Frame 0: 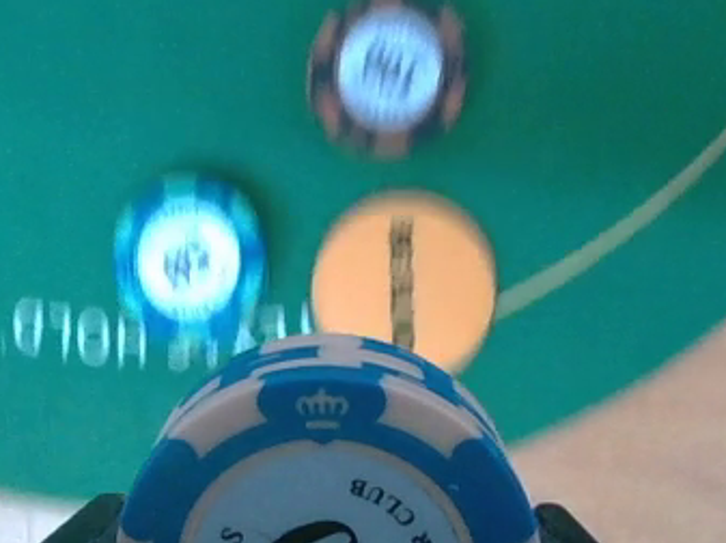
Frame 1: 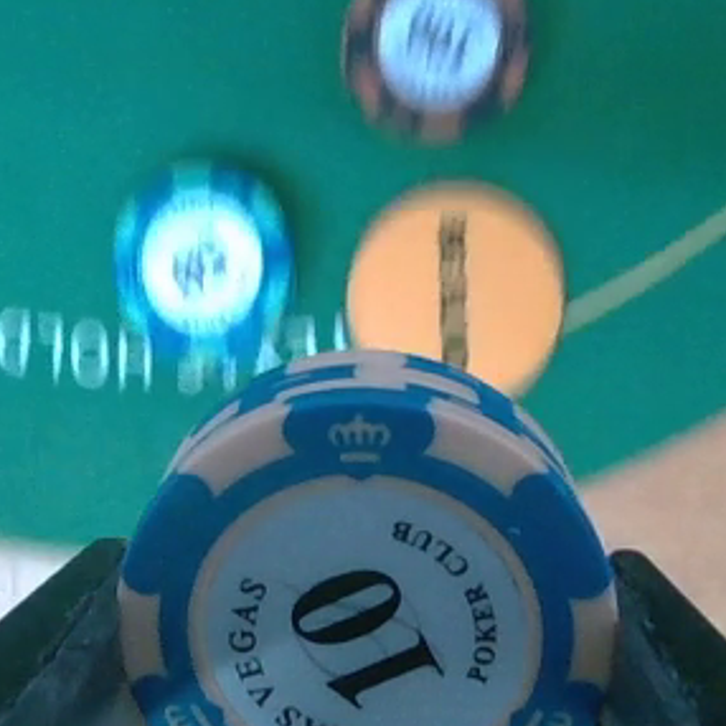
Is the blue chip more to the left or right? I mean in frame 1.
left
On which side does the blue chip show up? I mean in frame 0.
left
